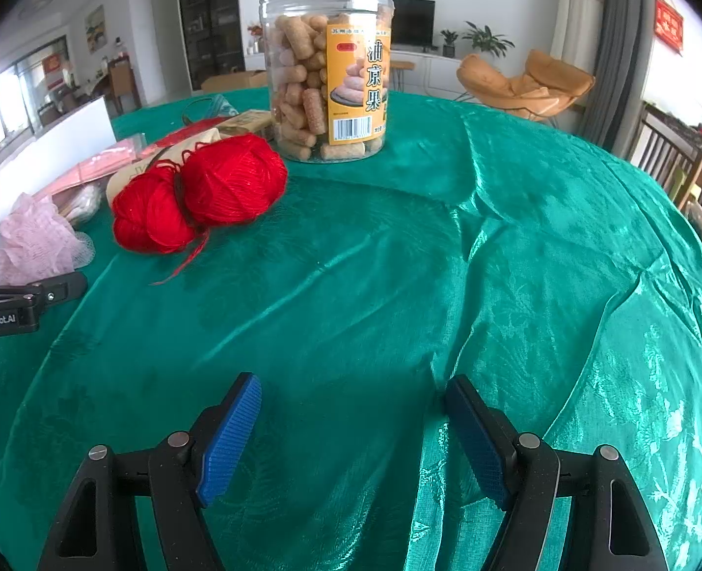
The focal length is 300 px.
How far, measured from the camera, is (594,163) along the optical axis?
305mm

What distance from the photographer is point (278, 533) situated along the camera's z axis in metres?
0.079

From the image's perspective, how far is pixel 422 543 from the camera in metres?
0.076

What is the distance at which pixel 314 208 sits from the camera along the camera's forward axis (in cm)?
19.8

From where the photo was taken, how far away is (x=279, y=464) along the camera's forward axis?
0.098 m

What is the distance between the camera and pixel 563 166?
27.8cm

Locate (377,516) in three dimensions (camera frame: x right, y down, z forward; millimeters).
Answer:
(10, 82, 85)

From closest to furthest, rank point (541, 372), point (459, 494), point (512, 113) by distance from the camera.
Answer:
point (459, 494)
point (541, 372)
point (512, 113)

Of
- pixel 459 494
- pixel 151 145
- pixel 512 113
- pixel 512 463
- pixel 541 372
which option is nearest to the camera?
pixel 512 463

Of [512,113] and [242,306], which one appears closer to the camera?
[242,306]

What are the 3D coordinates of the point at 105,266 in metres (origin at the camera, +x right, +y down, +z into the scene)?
(-0.178, -0.016, 0.167)

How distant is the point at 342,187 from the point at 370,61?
4.19 inches

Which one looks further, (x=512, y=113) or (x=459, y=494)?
(x=512, y=113)

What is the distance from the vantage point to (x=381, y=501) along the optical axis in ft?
0.290

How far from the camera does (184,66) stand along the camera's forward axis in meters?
2.451

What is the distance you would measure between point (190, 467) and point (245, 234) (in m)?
0.146

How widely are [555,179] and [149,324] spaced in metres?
0.367

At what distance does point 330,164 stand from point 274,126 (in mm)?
68

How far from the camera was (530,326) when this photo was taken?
5.40 inches

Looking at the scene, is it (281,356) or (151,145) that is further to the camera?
(151,145)

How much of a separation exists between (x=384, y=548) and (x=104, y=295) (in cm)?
20.6

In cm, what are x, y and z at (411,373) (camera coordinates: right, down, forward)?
(2.5, 3.7, 12.3)

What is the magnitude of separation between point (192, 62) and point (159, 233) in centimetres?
362.9
